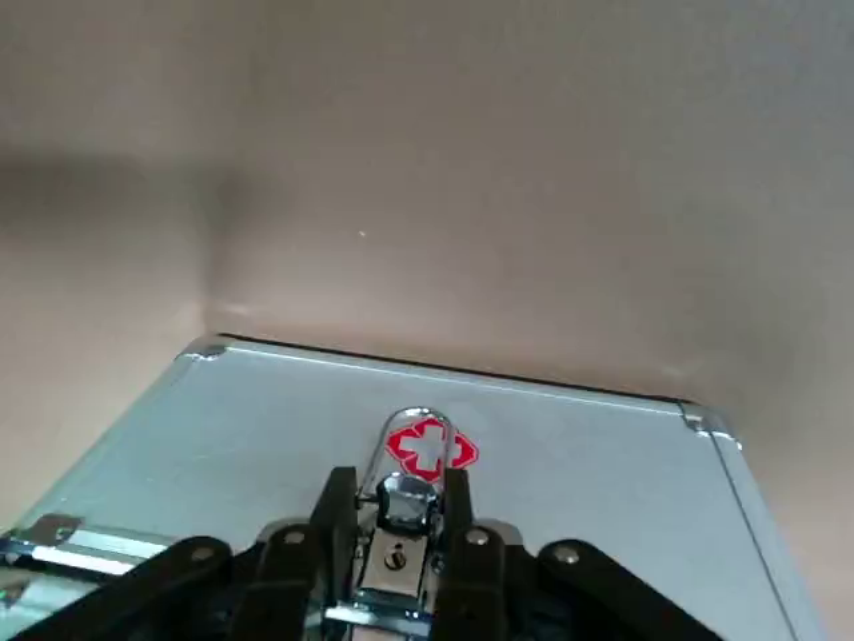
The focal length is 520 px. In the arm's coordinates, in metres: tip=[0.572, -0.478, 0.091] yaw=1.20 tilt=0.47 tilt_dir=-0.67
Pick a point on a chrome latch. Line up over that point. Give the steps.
Chrome latch: pixel (423, 452)
Where the gripper would land: (401, 495)
Error right in the image ≈ 0.002 m
Error up in the image ≈ -0.012 m, after correcting for the viewing angle (in raw pixels, the point is above the landing spot)
Image right, in the arm's axes = (cos(yaw), sin(yaw)) = (cos(1.20), sin(1.20)) = (0.362, 0.932)
Image up, in the arm's axes = (-sin(yaw), cos(yaw)) = (-0.932, 0.362)
Move = error right × image right + error up × image up = 0.002 × (0.362, 0.932) + (-0.012) × (-0.932, 0.362) = (0.012, -0.002) m
New position = tip + move = (0.572, -0.478) + (0.012, -0.002) = (0.584, -0.480) m
Length of the move = √(0.012² + (-0.002)²) = 0.012 m
Already lined up (within 0.02 m)? 0.012 < 0.02, so yes
